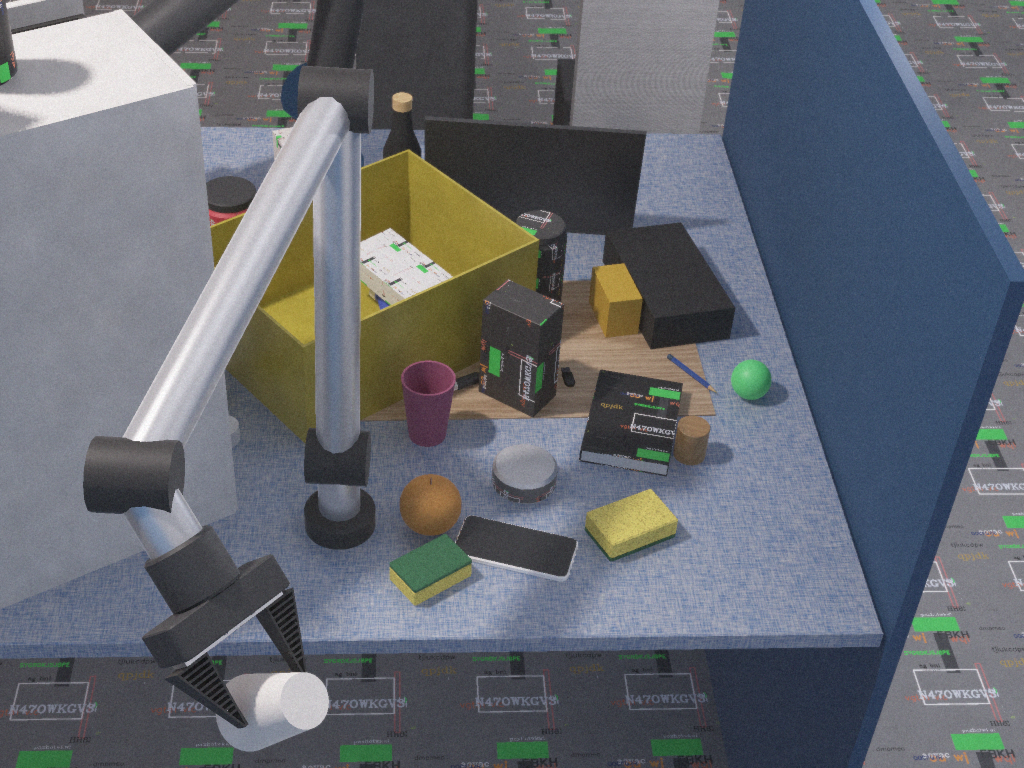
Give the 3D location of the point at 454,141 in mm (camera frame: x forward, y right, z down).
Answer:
(2244, -88, -372)

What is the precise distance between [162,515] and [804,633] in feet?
2.74

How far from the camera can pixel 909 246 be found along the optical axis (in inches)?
66.55

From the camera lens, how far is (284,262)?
2168mm

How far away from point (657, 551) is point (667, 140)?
1014 millimetres

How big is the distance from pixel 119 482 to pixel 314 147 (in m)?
0.42

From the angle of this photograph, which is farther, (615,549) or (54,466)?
(615,549)

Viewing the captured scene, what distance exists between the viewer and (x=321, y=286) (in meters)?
1.64

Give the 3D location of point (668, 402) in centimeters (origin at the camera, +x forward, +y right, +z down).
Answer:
(203.2, 21.8, 2.6)

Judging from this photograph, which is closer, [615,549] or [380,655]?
[615,549]

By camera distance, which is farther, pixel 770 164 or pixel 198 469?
pixel 770 164

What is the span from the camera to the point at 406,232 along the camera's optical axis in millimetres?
2313

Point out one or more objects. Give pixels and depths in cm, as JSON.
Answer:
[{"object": "can", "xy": [524, 474], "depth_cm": 188.9}, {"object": "box", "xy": [397, 267], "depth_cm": 211.0}]

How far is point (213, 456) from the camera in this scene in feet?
5.83

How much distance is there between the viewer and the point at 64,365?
5.156 ft

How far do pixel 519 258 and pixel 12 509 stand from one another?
0.77m

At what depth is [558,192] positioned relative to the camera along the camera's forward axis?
2.31m

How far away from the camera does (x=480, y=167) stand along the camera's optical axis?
2.28 m
